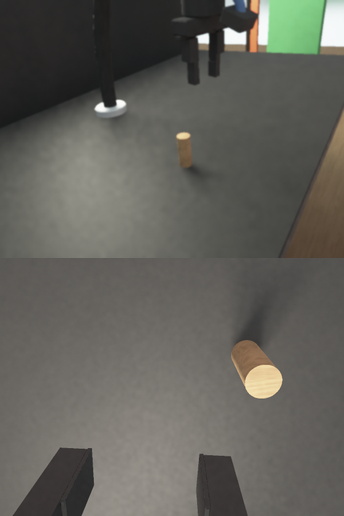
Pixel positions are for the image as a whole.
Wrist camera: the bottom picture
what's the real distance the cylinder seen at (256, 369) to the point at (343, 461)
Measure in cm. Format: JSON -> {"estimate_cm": 17.8}
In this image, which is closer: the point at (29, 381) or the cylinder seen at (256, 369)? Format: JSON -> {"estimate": "cylinder seen at (256, 369)"}
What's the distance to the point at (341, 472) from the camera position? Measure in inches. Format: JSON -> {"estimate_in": 11.9}
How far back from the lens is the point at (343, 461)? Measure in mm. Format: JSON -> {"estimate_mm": 297}
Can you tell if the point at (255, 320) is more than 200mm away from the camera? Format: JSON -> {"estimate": true}
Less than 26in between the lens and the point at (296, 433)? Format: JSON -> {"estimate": true}
